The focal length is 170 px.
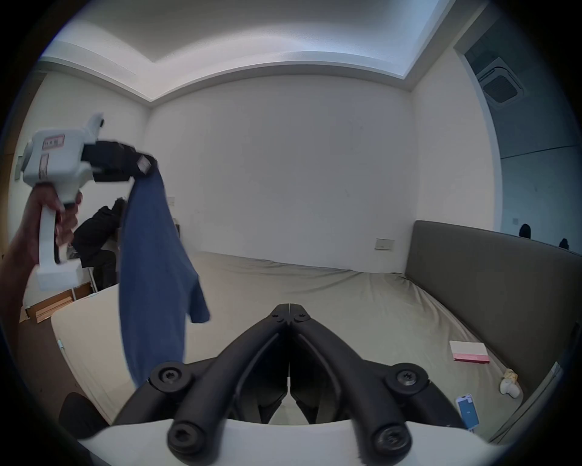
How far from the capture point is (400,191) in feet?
4.216

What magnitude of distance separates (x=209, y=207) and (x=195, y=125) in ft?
3.096

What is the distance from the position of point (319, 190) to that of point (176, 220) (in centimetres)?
151.0

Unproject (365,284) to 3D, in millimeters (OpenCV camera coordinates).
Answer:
(537, 368, 1134)

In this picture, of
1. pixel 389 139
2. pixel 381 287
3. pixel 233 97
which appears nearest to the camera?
pixel 381 287

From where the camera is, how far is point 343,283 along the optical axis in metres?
1.145

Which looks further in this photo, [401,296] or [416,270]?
[416,270]

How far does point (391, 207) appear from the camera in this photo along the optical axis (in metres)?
1.316

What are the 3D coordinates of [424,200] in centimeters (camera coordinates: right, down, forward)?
(113.8, -27.8, 116.5)

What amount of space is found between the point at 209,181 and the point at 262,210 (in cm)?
61.4

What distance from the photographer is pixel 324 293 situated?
989 millimetres

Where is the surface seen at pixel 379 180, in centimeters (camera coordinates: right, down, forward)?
(75.0, -45.1, 130.1)

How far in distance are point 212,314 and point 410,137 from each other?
2016mm

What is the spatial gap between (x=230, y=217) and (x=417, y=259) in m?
1.658

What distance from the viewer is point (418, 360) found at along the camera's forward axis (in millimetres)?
408

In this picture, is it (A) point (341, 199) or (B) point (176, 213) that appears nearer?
(A) point (341, 199)

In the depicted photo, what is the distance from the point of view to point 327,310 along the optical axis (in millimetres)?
810

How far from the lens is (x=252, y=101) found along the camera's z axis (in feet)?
4.362

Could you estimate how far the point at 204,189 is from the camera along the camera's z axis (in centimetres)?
150.3

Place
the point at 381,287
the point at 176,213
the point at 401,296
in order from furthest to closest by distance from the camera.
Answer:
1. the point at 176,213
2. the point at 381,287
3. the point at 401,296

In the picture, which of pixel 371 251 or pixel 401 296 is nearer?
pixel 401 296

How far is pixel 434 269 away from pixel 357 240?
2.234ft

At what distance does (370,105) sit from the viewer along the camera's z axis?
1206 mm
